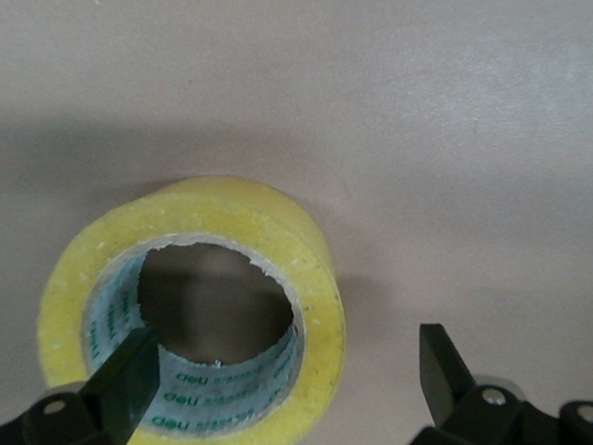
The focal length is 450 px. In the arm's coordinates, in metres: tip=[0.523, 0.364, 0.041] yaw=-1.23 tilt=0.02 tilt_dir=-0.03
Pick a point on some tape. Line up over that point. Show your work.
Tape: pixel (268, 399)
Going straight down, the gripper lands at: (289, 333)
Offset right in the image ≈ -0.009 m
Offset up in the image ≈ -0.030 m
Image right, in the arm's axes = (cos(yaw), sin(yaw)) = (cos(-1.23), sin(-1.23)) = (0.334, -0.942)
Image up, in the arm's axes = (-sin(yaw), cos(yaw)) = (0.942, 0.334)
Move = offset right × image right + offset up × image up = -0.009 × (0.334, -0.942) + (-0.030) × (0.942, 0.334) = (-0.031, -0.002) m
Goal = tip + move = (0.523, 0.364) + (-0.031, -0.002) = (0.492, 0.362) m
Length of the move = √((-0.031)² + (-0.002)²) = 0.031 m
Lined up to begin with (within 0.02 m)? 0.031 ≥ 0.02, so no
